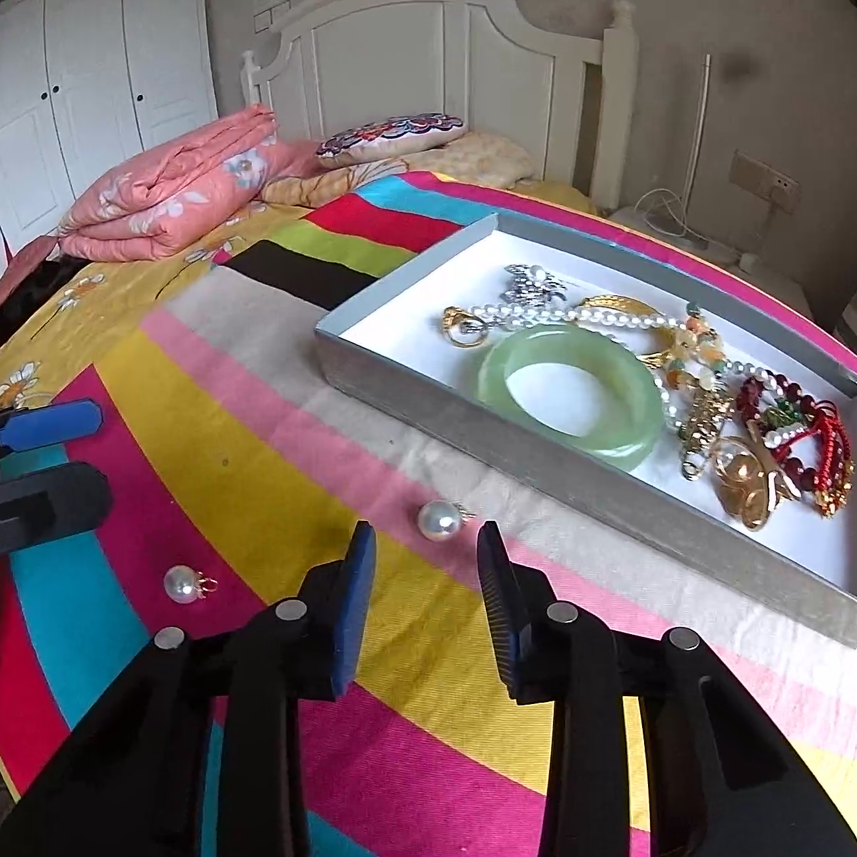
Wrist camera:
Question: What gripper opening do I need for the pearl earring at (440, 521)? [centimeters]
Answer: roughly 1.5cm

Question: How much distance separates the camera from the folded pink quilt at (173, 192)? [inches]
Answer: 26.3in from the camera.

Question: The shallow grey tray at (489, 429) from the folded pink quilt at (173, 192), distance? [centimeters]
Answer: Best guess: 97.0cm.

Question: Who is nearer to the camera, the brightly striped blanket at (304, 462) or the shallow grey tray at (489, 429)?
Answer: The shallow grey tray, I think.

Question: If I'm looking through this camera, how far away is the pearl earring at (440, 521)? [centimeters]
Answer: That's 12.6cm.

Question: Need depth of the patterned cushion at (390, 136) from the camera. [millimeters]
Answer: Looks like 700mm.

